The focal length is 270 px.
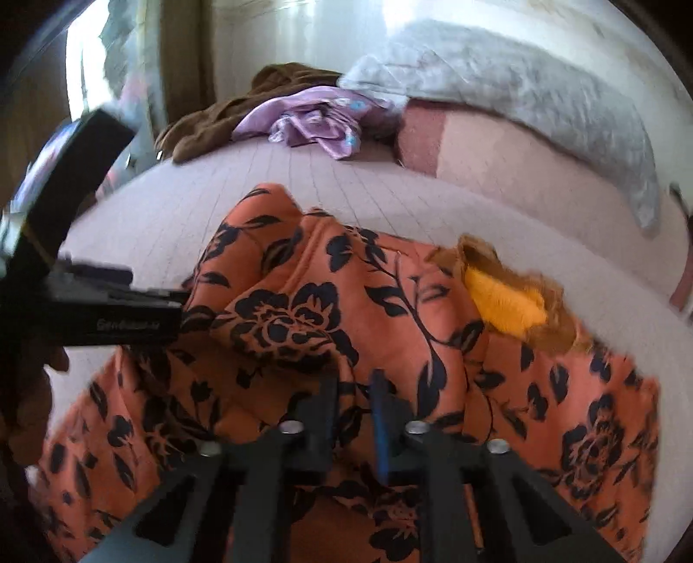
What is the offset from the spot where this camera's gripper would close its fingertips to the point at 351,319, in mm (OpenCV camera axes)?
(-1, -29, 0)

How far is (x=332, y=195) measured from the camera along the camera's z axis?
309 mm

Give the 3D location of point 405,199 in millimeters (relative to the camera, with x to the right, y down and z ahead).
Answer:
(69, -135, 318)

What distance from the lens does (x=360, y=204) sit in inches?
11.74

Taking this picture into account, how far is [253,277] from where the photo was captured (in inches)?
5.85

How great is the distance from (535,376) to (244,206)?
233mm

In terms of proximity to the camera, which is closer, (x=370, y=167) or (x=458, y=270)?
(x=458, y=270)

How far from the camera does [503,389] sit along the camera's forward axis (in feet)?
0.465

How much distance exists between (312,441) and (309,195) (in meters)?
0.294

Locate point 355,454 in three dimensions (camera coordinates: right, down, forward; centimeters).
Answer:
(0.2, 6.4, 10.0)

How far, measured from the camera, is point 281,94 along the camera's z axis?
465 mm

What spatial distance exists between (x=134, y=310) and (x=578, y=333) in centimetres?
29.6

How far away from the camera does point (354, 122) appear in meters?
0.386

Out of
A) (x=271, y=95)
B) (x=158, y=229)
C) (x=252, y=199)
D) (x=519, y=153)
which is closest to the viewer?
(x=252, y=199)

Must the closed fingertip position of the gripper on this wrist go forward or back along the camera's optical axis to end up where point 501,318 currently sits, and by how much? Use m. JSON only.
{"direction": "forward", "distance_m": 0.052}

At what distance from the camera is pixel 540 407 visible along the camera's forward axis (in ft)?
0.434

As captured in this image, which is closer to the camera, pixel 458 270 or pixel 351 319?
pixel 351 319

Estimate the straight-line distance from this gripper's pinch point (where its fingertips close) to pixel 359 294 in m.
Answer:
0.042

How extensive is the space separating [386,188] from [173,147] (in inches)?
20.87

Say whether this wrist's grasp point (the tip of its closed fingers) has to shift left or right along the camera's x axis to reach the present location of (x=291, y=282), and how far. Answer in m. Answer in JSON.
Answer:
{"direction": "left", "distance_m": 0.034}

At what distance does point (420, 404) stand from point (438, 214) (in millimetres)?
258

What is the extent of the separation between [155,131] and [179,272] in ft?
2.976

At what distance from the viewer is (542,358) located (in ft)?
0.506

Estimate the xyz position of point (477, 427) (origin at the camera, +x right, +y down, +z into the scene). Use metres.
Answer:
(0.068, 0.066, 0.121)

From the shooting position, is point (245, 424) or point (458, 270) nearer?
point (245, 424)

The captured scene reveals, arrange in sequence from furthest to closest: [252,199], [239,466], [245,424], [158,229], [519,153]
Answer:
[519,153] → [158,229] → [252,199] → [245,424] → [239,466]

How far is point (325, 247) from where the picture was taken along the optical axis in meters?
0.153
